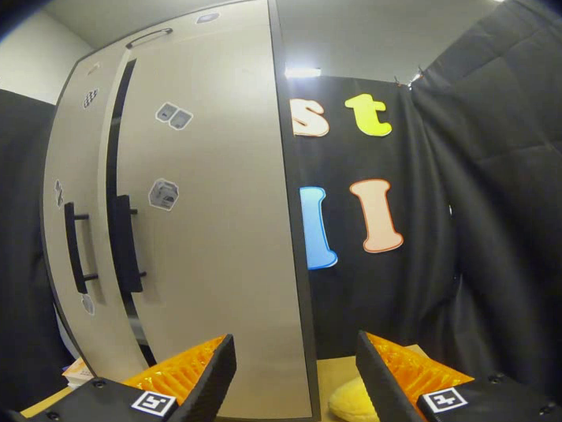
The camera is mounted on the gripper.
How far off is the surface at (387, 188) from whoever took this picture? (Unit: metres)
0.911
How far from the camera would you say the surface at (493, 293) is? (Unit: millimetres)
578
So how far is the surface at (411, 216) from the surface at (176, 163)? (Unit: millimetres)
889
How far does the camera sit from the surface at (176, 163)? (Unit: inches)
12.0
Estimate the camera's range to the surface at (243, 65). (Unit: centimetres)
30.6
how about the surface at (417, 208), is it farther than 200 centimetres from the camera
no
